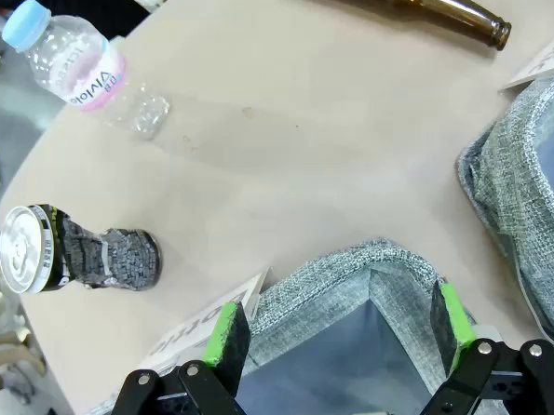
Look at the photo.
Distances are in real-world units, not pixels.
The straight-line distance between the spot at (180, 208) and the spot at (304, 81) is 5.8 inches.
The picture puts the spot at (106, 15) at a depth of 39.3 inches.
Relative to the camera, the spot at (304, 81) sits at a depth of 10.2 inches.
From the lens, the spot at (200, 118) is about 11.1 inches away.
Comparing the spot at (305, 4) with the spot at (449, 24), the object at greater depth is the spot at (305, 4).
